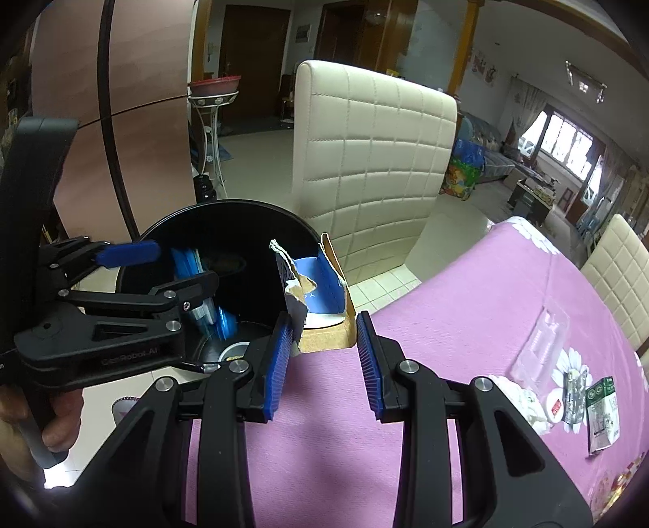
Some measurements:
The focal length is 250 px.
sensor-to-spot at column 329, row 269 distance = 142mm.
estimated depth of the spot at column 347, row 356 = 189mm.
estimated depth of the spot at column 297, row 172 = 363mm.
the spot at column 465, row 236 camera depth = 1829mm.
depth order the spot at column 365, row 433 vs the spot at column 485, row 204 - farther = The spot at column 485, row 204.
